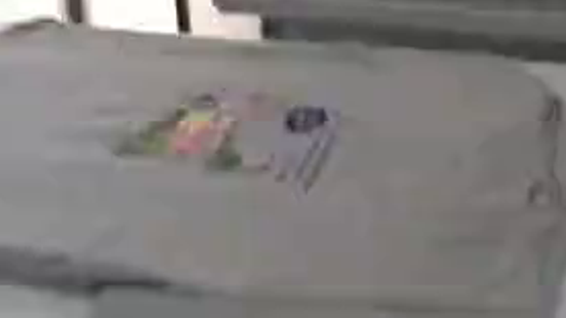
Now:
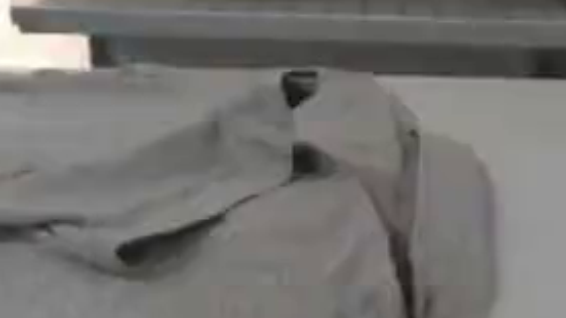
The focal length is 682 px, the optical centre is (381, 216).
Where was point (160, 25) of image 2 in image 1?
[334, 10]
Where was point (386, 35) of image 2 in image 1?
[525, 30]
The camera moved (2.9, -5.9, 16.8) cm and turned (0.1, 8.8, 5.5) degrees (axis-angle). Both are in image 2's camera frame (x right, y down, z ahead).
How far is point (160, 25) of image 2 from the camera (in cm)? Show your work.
Same point in image 1: (334, 10)
Lens distortion: small
Corrected for the turn = (334, 10) rotated by (-0.1, -8.8, -5.5) degrees = (207, 17)
Shift in x = 207 - 160 = 47 px
Pixels from centre = 207 - 381 = -174 px
Depth = (focal length · move right - pixels from centre · move ahead) / shift = (682 · 2.9 - (-174) · 16.8) / 47 = (1977.8 - (-2923.2)) / 47 = 4901 / 47 = 104.3 cm
